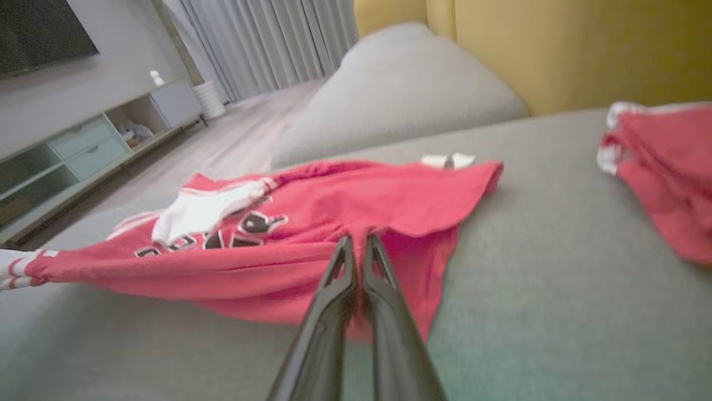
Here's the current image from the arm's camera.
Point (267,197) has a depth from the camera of 0.305 m.
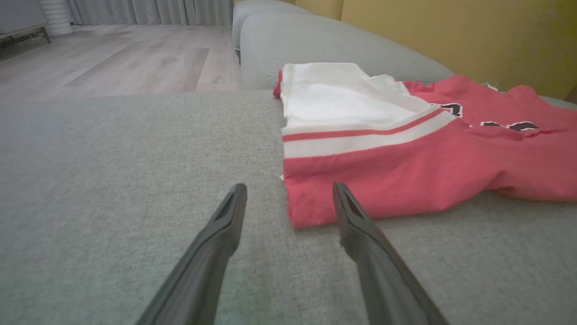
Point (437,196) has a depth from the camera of 0.124 m.
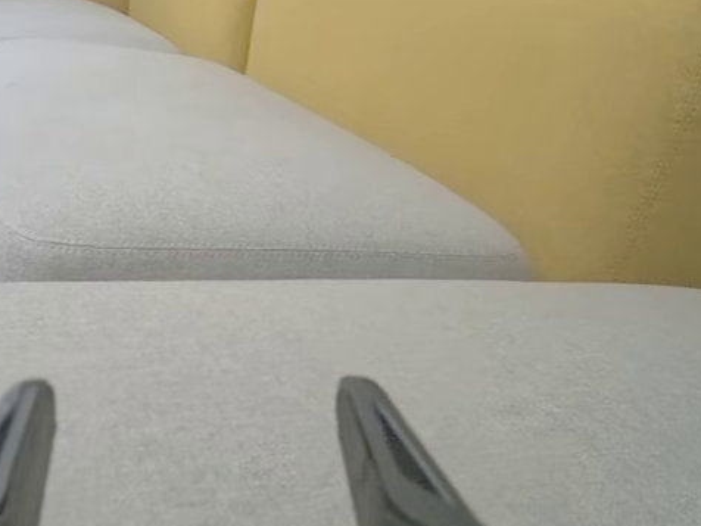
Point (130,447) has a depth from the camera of 0.243 m.
